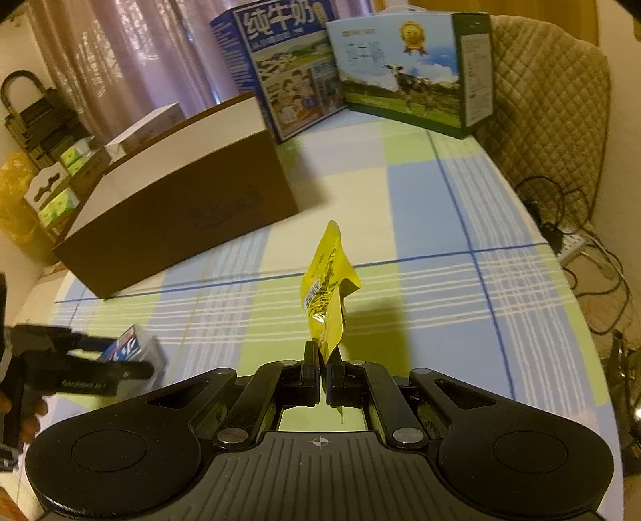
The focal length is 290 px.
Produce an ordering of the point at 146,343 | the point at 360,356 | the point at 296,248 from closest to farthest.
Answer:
the point at 360,356, the point at 146,343, the point at 296,248

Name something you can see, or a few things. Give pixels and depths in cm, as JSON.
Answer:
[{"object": "yellow snack packet", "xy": [327, 289], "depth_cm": 13.8}, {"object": "plaid tablecloth", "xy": [421, 225], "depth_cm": 30.3}, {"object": "brown cardboard box", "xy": [180, 209], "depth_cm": 31.5}]

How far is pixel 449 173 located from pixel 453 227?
102mm

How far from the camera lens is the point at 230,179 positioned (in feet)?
1.01

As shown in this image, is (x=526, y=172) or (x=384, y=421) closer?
(x=384, y=421)

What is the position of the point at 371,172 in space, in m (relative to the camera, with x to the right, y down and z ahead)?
(0.070, -0.142, 0.387)

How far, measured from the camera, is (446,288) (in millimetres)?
248

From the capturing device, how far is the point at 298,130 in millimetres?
529

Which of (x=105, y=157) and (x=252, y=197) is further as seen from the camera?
(x=105, y=157)

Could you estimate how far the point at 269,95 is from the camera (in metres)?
0.45

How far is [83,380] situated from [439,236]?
35.2 centimetres

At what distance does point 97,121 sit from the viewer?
51.76 inches

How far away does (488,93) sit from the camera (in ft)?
1.21

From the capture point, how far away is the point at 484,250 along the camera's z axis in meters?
0.26

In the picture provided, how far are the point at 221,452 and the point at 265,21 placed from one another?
561mm

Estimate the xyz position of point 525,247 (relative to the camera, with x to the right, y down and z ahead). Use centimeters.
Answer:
(20.6, -3.0, 24.9)

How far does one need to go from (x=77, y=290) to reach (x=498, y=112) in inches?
35.16

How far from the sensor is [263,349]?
0.848ft
